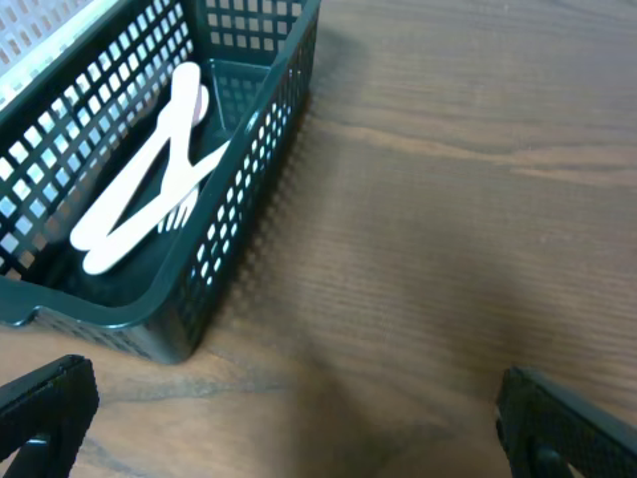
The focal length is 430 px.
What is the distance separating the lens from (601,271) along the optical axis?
0.26m

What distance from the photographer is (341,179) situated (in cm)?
29.9

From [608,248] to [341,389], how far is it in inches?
7.28

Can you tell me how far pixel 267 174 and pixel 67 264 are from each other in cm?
13.6

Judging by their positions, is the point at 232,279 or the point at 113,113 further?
the point at 113,113

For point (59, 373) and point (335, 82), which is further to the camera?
point (335, 82)

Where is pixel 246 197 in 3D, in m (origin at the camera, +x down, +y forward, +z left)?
(-0.024, 0.241, 0.041)

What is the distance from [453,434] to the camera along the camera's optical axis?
205mm

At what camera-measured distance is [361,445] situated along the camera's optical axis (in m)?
0.20

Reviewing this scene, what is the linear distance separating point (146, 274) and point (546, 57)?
0.38 metres

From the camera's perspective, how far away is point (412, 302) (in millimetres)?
245

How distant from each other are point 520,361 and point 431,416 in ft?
0.18

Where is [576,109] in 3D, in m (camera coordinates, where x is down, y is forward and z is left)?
(-0.101, 0.346, -0.202)

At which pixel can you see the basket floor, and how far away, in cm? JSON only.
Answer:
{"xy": [145, 186], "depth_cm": 28.7}

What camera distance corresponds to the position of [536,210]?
0.28 metres

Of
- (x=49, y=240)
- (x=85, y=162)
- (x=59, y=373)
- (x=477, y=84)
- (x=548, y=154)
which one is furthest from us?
(x=477, y=84)

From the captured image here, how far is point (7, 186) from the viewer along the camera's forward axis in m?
0.21

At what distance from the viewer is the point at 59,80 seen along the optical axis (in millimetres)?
233

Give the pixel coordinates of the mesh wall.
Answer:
(244, 173)
